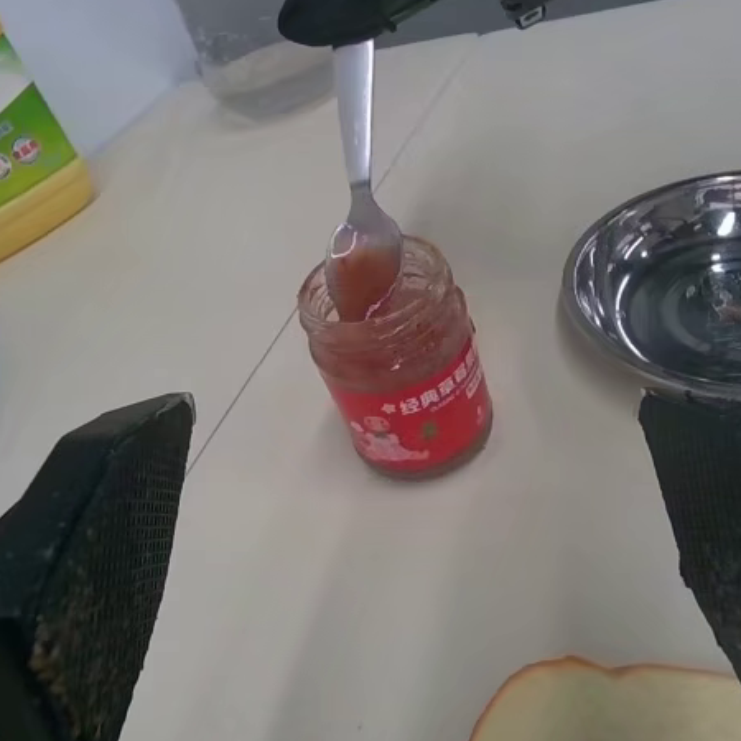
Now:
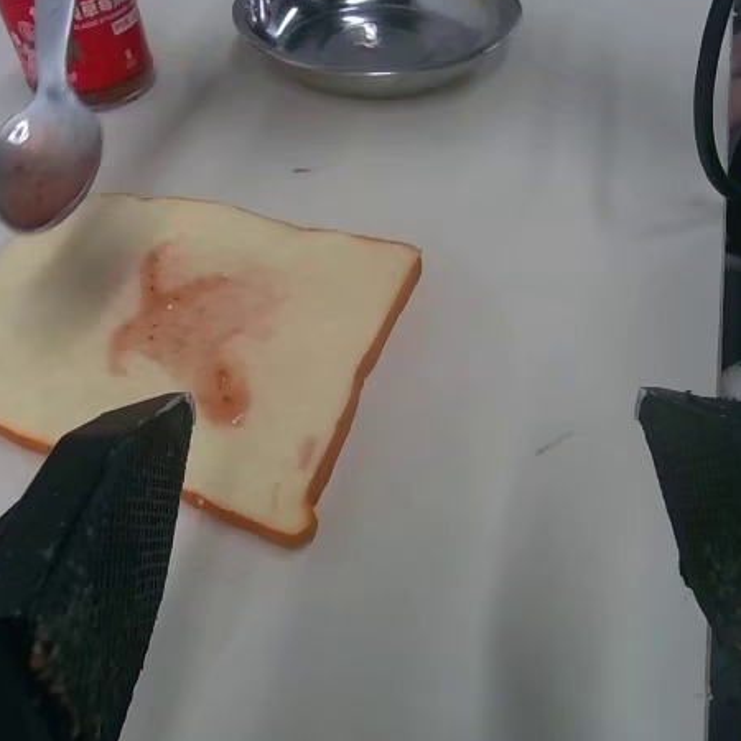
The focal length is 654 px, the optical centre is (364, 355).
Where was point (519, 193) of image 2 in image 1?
out of view
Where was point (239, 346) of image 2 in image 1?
out of view
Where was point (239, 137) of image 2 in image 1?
[639, 488]
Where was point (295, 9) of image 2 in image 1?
[626, 277]
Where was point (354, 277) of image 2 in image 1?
out of view
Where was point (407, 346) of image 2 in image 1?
out of view
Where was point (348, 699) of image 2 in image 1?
out of view
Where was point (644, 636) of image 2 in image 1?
out of view
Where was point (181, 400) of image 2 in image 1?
on the gripper
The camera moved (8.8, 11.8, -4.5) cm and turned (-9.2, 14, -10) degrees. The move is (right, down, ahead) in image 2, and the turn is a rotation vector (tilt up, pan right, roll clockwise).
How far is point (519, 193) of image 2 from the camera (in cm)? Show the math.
In image 1: out of view, so can't triangulate
Estimated depth ≈ 26.7 cm
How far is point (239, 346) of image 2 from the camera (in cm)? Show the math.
In image 1: out of view, so can't triangulate
Estimated depth ≈ 20.8 cm
